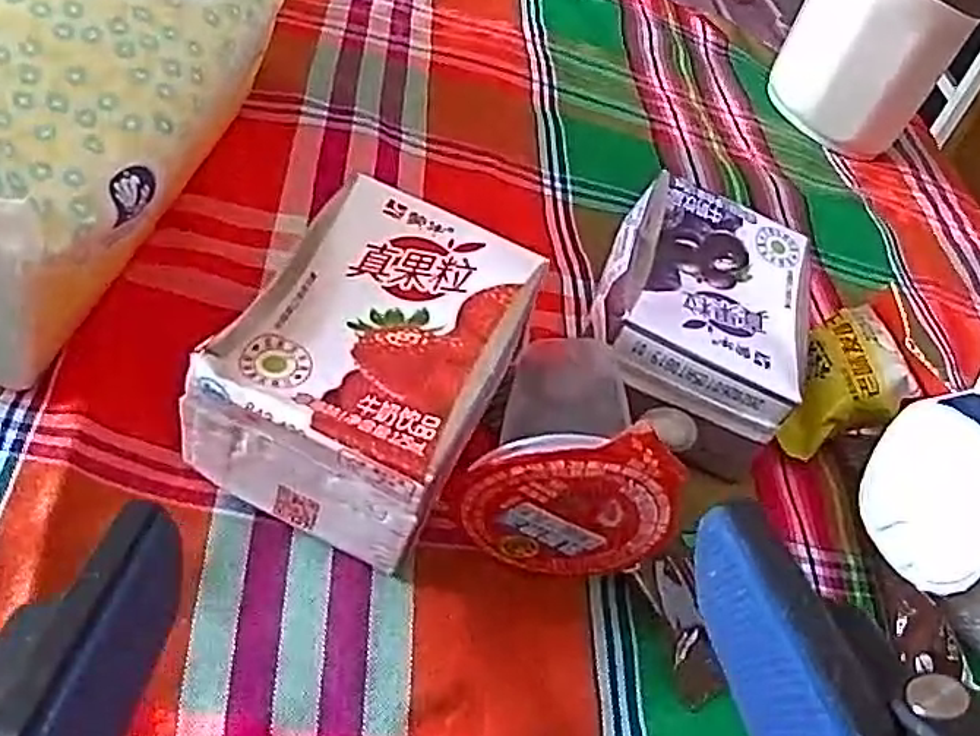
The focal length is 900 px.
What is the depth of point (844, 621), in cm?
8.6
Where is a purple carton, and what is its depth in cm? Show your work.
Position in the image: (704, 294)
Endpoints: (608, 260), (806, 352)
Size in the image = √((806 - 608)² + (352 - 260)²) = 218 px
Actual size ≈ 5.6 cm
Distance from the camera = focal length × actual size / size in the image = 900 × 5.6 / 218 = 23.1 cm
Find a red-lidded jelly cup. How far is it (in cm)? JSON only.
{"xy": [566, 492], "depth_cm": 16.4}
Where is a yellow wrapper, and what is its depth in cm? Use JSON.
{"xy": [852, 381], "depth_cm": 23.7}
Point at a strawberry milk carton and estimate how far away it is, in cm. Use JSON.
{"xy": [360, 369], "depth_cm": 17.1}
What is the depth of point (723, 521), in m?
0.107
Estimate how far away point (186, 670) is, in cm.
14.9
